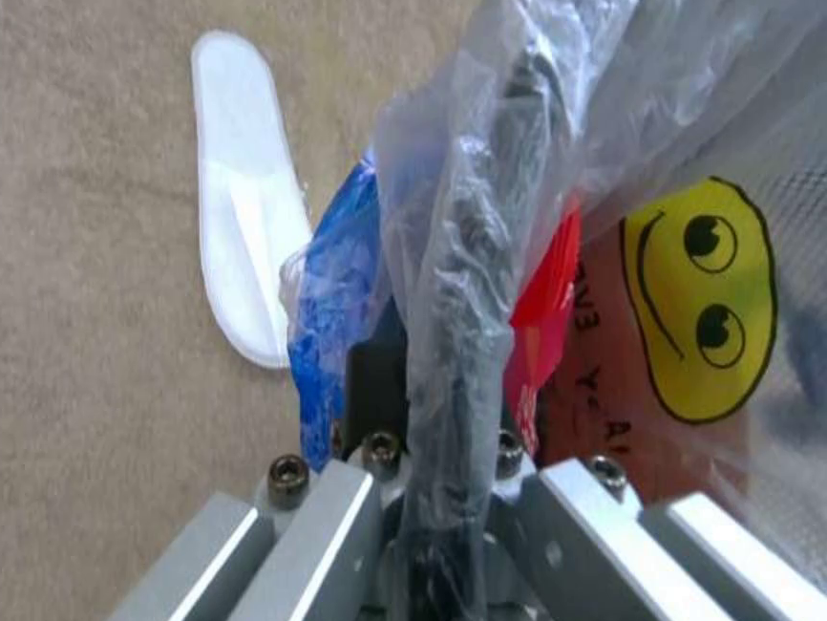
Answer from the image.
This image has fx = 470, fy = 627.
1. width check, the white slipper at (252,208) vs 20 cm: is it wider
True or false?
False.
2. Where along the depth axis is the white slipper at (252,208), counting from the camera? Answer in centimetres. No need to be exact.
42 cm.
